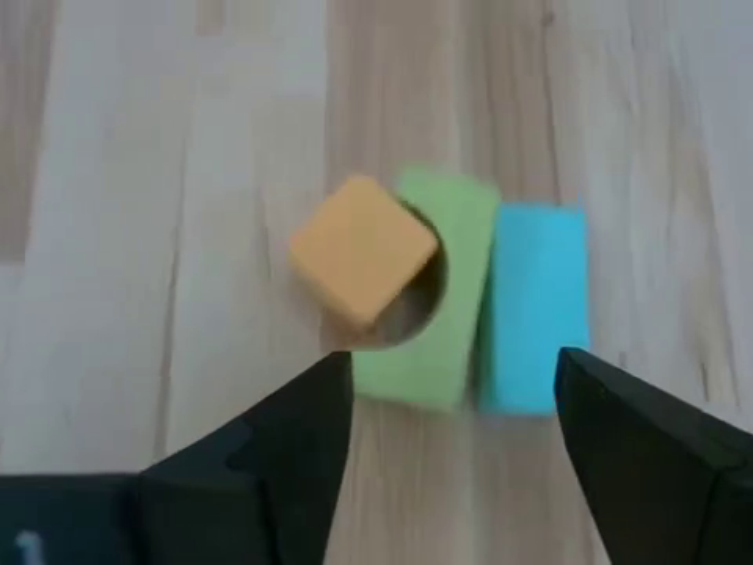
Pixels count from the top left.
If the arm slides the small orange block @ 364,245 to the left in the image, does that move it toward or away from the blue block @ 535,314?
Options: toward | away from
away from
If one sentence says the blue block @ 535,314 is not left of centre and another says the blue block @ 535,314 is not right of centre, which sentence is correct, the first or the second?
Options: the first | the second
the first
